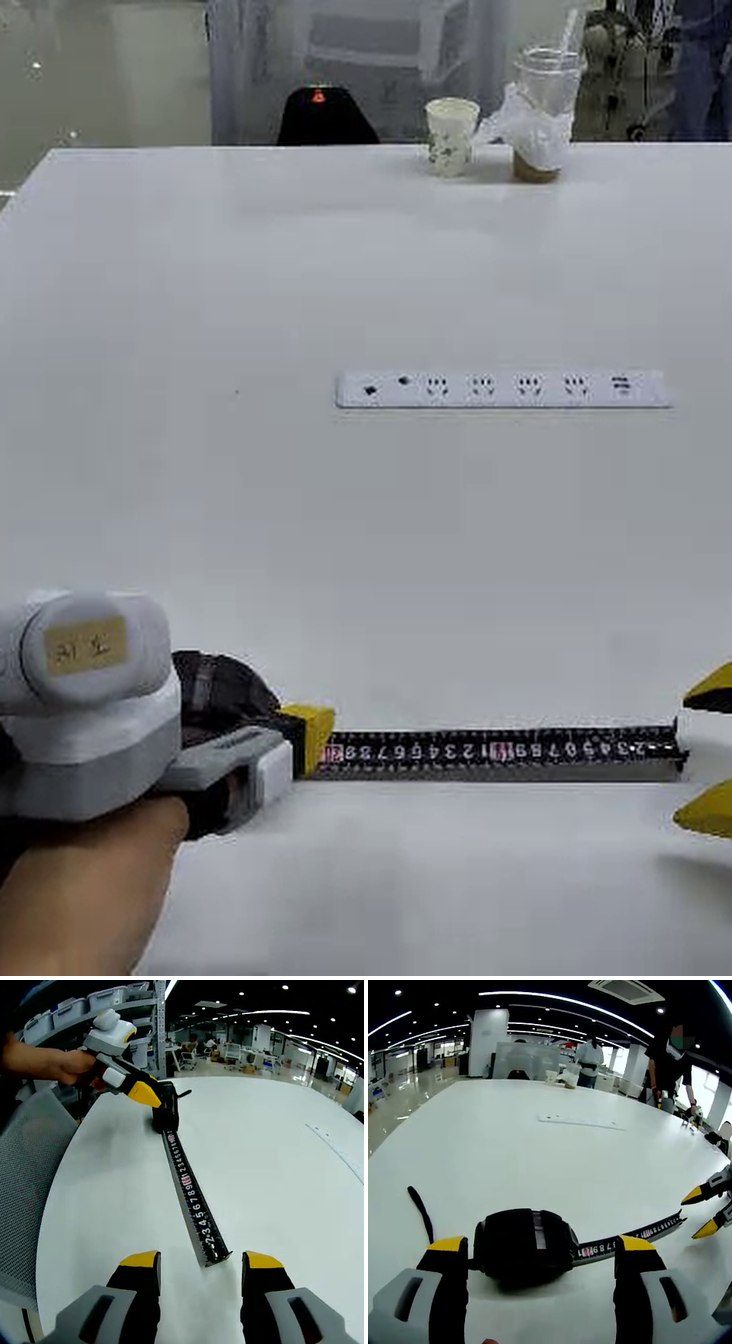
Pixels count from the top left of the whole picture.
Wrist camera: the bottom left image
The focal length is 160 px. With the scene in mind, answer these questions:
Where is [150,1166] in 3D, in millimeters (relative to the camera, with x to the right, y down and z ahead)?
(-46, 6, 236)

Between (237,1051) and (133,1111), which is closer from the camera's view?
(133,1111)

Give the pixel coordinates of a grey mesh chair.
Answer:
(7, 1199)

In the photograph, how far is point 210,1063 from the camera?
173.44 inches

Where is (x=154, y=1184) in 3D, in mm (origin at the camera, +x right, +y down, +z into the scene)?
(-36, 29, 211)

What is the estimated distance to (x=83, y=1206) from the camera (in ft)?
0.617

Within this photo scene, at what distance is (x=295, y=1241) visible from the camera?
13.5 cm

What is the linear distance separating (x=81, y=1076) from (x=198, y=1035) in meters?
5.953

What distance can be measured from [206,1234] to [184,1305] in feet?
0.245

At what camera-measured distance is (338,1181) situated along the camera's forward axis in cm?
18.8

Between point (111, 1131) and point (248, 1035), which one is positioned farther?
point (248, 1035)

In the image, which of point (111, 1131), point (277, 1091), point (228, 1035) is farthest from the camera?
point (228, 1035)

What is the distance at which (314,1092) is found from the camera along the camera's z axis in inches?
24.27

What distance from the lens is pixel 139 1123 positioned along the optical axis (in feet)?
1.104

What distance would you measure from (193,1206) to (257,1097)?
1.434ft

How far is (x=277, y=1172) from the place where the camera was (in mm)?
213

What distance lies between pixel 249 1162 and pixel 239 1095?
30.5 cm

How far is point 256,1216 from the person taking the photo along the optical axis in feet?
0.545
